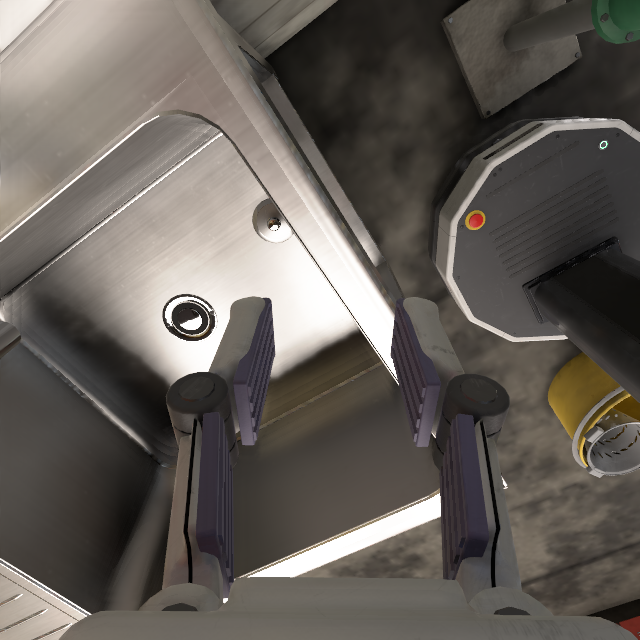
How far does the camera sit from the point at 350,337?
0.72 meters

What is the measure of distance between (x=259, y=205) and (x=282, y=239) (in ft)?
0.20

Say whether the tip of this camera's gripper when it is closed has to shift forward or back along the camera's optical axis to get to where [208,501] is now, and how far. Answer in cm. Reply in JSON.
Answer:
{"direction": "back", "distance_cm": 5.9}

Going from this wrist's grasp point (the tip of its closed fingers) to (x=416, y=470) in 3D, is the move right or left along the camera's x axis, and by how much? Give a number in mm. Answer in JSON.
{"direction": "right", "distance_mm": 120}

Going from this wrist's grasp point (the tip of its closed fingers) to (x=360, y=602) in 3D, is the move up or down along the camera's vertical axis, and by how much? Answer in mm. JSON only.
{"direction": "down", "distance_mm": 27}

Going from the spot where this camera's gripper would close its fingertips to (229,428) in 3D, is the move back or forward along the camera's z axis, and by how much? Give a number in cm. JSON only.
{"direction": "back", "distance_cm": 3.1}

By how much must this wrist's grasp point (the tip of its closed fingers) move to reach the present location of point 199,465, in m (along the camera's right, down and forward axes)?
(-0.029, 0.020, -0.052)

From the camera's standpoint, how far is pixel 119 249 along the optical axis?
0.64 m

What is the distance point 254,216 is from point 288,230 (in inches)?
2.12

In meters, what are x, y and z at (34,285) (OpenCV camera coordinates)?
(-0.459, -0.056, 0.667)

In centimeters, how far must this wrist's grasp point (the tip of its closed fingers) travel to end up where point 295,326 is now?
57.2

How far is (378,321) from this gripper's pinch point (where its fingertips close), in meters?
0.26

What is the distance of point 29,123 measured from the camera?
1.007ft

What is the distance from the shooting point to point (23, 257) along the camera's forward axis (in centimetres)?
48.2

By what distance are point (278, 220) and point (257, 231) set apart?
0.04 metres

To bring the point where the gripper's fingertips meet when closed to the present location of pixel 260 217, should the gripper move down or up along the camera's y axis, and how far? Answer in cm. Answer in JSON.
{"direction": "up", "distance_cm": 16.2}

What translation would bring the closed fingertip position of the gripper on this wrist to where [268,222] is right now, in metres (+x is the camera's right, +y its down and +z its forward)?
(-0.079, -0.151, 0.463)

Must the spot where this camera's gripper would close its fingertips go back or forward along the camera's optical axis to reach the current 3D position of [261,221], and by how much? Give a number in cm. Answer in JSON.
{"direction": "forward", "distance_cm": 48.1}

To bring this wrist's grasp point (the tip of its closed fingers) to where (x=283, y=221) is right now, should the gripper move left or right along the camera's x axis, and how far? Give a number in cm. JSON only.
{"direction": "left", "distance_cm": 5.9}

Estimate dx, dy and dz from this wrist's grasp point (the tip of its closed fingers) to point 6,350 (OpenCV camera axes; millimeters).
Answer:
(-215, 11, 143)
